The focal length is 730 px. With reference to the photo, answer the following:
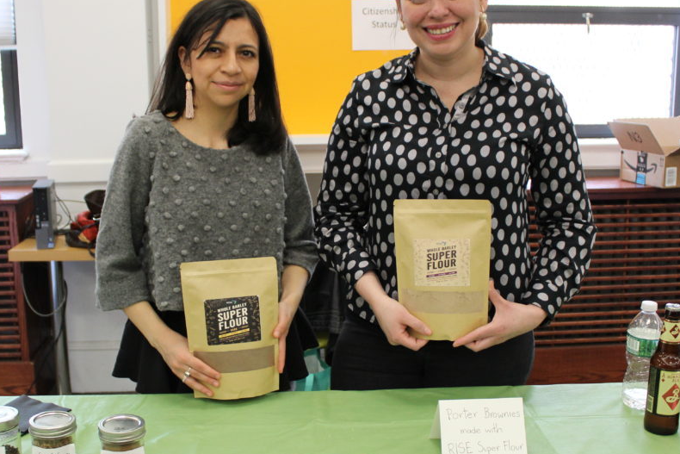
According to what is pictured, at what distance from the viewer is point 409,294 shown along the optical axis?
51.9 inches

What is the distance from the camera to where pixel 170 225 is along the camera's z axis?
4.67 ft

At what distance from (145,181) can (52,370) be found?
2.05m

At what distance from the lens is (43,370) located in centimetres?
302

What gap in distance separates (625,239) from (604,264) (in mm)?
134

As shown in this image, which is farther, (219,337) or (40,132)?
(40,132)

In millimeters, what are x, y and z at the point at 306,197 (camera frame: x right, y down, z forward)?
(-75, -64, 1599)

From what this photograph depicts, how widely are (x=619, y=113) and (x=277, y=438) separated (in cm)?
283

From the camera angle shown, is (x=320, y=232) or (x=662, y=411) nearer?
(x=662, y=411)

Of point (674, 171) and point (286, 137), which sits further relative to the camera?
point (674, 171)

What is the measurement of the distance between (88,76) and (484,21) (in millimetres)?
1903

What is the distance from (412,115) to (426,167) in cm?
11

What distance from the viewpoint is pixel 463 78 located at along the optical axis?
144 cm

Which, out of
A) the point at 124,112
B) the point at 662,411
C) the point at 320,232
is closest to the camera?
the point at 662,411

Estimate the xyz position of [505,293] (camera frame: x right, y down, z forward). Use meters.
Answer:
(0.32, 0.13, 1.43)

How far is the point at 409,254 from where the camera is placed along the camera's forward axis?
130cm

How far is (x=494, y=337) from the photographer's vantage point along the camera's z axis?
1335mm

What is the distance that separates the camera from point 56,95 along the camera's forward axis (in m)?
2.88

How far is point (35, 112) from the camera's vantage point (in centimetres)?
313

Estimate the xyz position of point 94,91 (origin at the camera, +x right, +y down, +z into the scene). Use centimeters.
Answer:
(-99, -54, 289)

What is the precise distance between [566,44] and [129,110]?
201 centimetres

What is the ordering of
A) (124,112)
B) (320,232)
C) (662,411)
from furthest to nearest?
(124,112) > (320,232) > (662,411)

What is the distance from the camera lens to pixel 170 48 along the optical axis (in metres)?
1.47
